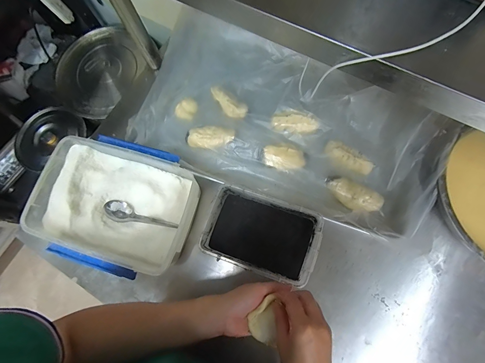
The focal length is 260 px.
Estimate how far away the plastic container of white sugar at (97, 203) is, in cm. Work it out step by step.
Edges: (38, 178), (190, 229)
Real span ~ 32.1 cm
Span in pixels = sqrt((190 - 38)**2 + (229 - 178)**2) = 160 px
Distance = focal length * real span / span in pixels = 260 * 32.1 / 160 = 52.2 cm
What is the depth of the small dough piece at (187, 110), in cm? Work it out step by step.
Edges: (175, 108), (197, 108)
Real span ~ 5.4 cm
Span in pixels = 197 - 175 = 22 px
Distance = focal length * real span / span in pixels = 260 * 5.4 / 22 = 63.8 cm
